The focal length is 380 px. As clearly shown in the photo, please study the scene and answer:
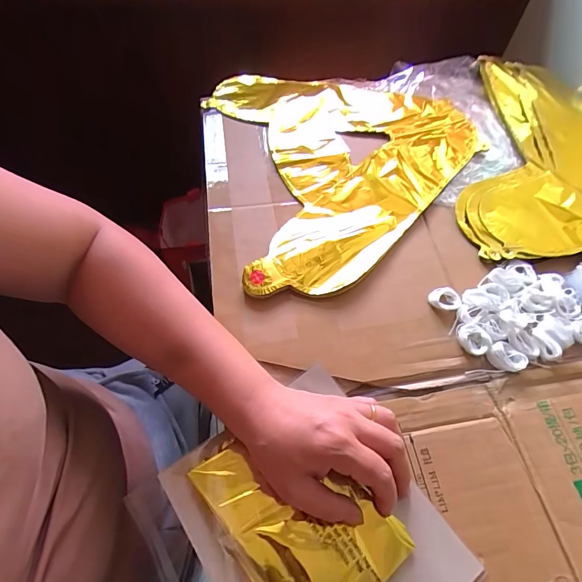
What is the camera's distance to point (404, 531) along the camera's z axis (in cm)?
28.4

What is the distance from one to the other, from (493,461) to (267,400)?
19.8cm

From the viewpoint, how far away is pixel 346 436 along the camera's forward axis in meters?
0.265

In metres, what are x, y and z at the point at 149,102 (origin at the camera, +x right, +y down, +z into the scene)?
(-0.276, -0.366, 0.737)

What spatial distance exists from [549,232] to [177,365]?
0.446 meters

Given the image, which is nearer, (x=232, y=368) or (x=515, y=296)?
(x=232, y=368)

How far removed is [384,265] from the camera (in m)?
0.415

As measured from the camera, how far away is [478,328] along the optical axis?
36.6cm

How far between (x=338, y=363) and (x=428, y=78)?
0.525 meters

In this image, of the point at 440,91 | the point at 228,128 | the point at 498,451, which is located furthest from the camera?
the point at 440,91

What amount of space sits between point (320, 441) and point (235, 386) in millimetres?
75

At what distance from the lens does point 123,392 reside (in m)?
0.443

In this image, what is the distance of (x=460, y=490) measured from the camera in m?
0.304

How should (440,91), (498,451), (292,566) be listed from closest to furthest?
1. (292,566)
2. (498,451)
3. (440,91)

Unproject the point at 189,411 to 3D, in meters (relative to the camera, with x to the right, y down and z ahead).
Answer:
(-0.133, 0.159, 0.498)

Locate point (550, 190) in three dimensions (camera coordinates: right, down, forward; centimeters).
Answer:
(33.1, -12.8, 48.3)

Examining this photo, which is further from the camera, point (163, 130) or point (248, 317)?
point (163, 130)

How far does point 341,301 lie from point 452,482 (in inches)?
7.29

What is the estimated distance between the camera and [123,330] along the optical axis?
31.6 centimetres

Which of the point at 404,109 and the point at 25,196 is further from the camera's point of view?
the point at 404,109

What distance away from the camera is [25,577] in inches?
9.72

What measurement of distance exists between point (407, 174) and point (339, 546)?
1.372 feet

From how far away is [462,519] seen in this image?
29.4cm
